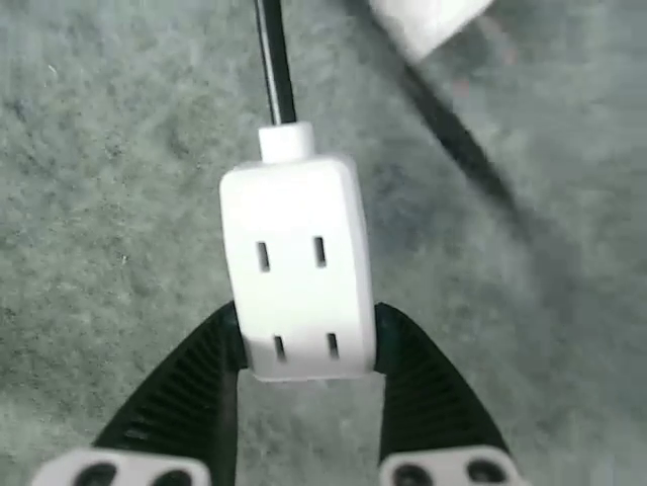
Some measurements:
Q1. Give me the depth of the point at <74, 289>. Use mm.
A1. I'd say 185 mm.

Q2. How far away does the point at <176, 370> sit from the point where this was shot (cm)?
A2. 9.6 cm.

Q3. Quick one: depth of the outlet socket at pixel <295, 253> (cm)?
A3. It's roughly 10.5 cm from the lens.

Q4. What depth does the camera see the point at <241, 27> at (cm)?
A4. 12.9 cm or so.

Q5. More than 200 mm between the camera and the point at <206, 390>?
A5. no

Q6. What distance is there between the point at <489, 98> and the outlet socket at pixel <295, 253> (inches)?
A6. Roughly 2.9 in in a straight line.

